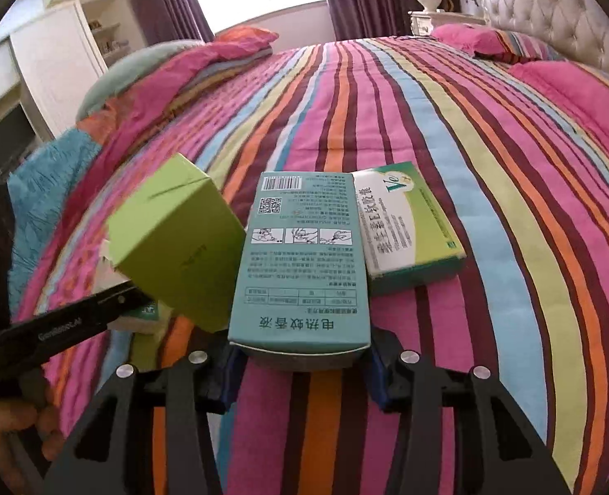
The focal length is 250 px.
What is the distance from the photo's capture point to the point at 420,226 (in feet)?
0.404

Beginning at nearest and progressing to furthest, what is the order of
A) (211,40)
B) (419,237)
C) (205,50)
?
(419,237) → (205,50) → (211,40)

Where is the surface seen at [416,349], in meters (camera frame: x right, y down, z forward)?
(0.055, 0.051, 0.109)

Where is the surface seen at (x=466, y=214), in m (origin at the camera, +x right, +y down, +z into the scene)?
(0.112, -0.022, 0.148)

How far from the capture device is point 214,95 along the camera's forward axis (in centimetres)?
59.0

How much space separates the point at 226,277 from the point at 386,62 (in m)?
0.588

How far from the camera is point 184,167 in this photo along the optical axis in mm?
106

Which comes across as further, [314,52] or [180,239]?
[314,52]

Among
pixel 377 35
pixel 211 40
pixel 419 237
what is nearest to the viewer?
pixel 419 237

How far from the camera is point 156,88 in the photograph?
481 millimetres

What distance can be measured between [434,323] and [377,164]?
14.3cm

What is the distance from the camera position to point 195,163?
299mm

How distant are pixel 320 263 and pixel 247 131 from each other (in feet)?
0.925

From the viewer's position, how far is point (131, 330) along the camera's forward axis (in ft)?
0.459

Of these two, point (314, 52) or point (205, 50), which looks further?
point (314, 52)

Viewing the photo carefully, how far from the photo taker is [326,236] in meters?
0.105

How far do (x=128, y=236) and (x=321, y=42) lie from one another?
105.15 inches

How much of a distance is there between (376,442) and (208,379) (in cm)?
8.1

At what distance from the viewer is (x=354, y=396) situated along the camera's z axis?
10.4 centimetres

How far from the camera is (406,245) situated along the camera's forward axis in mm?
119

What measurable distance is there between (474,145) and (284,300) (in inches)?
9.18

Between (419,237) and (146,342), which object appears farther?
(146,342)

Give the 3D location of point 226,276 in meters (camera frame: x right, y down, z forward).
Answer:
(-0.040, 0.015, 0.124)
